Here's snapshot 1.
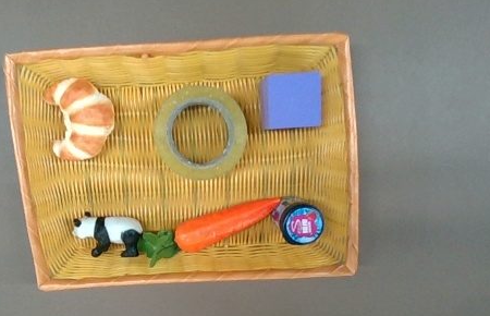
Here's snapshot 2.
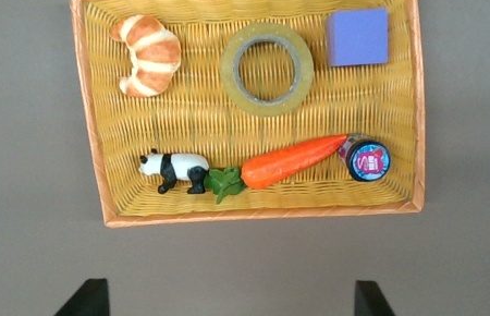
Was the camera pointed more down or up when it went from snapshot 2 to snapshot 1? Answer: Up
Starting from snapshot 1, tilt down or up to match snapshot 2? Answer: Down
